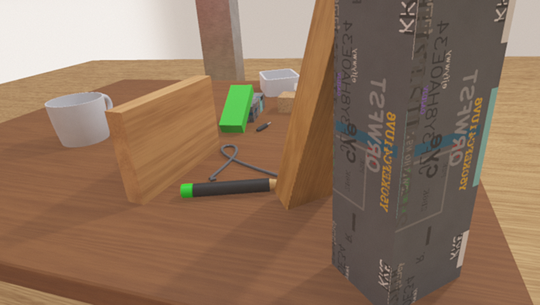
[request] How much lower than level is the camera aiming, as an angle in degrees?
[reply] 24
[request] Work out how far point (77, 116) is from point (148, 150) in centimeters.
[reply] 25
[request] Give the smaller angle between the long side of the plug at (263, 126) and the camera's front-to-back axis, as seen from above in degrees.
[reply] 35
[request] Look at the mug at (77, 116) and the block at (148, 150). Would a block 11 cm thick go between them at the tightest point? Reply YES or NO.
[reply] YES
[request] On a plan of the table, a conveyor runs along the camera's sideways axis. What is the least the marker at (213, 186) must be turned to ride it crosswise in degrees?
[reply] 89
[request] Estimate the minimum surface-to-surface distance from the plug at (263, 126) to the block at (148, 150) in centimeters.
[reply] 8
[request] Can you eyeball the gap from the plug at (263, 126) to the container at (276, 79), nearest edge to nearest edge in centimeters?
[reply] 19
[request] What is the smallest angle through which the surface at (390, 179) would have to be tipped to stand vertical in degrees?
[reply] 0
